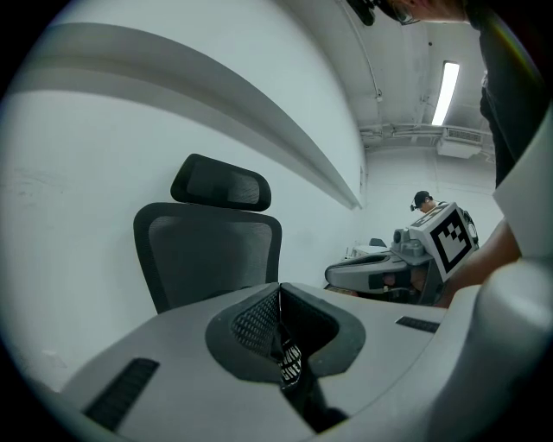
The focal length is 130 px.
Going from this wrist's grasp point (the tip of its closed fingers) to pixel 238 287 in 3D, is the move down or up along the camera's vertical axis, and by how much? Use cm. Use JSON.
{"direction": "down", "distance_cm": 18.5}

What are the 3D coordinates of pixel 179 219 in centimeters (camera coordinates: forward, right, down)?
(32.4, -28.2, -0.2)

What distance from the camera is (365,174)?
2.745 meters

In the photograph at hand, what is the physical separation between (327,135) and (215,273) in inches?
42.96

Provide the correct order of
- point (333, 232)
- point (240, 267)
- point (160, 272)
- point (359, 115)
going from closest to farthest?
point (160, 272) → point (240, 267) → point (333, 232) → point (359, 115)

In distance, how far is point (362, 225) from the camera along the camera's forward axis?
2893 mm

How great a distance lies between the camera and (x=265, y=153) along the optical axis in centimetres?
62.5

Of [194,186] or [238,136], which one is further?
[238,136]

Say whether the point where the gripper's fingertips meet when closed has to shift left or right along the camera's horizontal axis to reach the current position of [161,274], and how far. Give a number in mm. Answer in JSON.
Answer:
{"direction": "left", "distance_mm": 322}

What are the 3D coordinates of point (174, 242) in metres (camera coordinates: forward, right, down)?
(0.309, -0.288, 0.061)

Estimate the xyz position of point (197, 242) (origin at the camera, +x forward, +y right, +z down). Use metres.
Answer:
(0.358, -0.243, 0.066)

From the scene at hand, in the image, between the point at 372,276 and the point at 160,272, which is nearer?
the point at 372,276

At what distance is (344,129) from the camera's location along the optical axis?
1.212m

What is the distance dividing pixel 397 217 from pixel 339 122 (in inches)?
105.34

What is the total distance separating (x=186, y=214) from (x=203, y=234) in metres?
0.081

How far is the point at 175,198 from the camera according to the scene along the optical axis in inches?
12.19

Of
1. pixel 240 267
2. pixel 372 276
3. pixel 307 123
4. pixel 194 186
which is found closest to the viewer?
pixel 372 276

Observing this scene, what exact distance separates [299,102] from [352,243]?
2705 millimetres

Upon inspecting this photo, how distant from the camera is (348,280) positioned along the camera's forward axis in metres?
0.155

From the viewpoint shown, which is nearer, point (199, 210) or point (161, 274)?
point (161, 274)

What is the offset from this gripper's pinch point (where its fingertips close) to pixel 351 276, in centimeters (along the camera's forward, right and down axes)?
(4.2, 9.0, 2.2)

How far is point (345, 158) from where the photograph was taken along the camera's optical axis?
47.85 inches

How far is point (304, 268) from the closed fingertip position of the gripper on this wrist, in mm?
1046

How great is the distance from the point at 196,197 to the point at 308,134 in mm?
625

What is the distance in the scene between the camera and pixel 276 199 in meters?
0.728

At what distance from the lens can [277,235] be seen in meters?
0.575

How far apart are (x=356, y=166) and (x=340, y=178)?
3.090 feet
